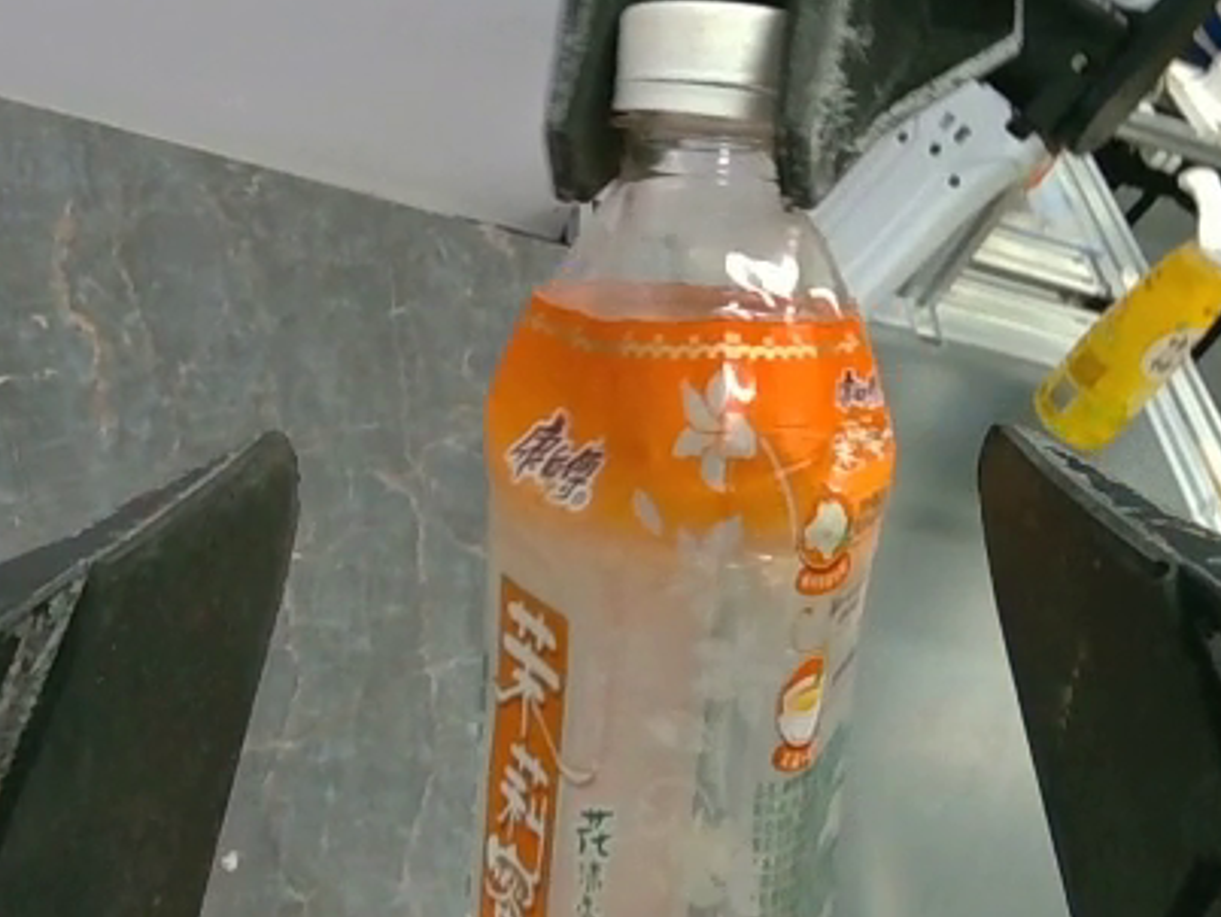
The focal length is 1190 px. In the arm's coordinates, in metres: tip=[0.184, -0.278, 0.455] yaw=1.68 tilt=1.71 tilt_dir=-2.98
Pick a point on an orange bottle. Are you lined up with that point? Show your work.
Orange bottle: at (684, 408)
Spot straight below the gripper: (633, 438)
Gap right in the picture ≈ 0.005 m
Gap up in the picture ≈ 0.001 m
Picture right, in the arm's axes = (cos(yaw), sin(yaw)) = (cos(1.68), sin(1.68)) = (-0.109, 0.994)
Picture up, in the arm's axes = (-sin(yaw), cos(yaw)) = (-0.994, -0.109)
Move = gap right * picture right + gap up * picture up = 0.005 * (-0.109, 0.994) + 0.001 * (-0.994, -0.109) = (-0.002, 0.005) m
New position = tip + move = (0.184, -0.278) + (-0.002, 0.005) = (0.182, -0.273) m
Length of the move = sqrt((-0.002)^2 + 0.005^2) = 0.005 m
Lined up (within 0.02 m)? 0.005 < 0.02, so yes
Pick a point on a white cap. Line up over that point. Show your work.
White cap: at (706, 59)
Spot straight below the gripper: (633, 438)
Gap right in the picture ≈ 0.001 m
Gap up in the picture ≈ 0.047 m
Picture right, in the arm's axes = (cos(yaw), sin(yaw)) = (cos(1.68), sin(1.68)) = (-0.109, 0.994)
Picture up, in the arm's axes = (-sin(yaw), cos(yaw)) = (-0.994, -0.109)
Move = gap right * picture right + gap up * picture up = 0.001 * (-0.109, 0.994) + 0.047 * (-0.994, -0.109) = (-0.047, -0.004) m
New position = tip + move = (0.184, -0.278) + (-0.047, -0.004) = (0.137, -0.282) m
Length of the move = sqrt((-0.047)^2 + (-0.004)^2) = 0.047 m
Lined up to begin with (within 0.02 m)? 0.047 >= 0.02, so no
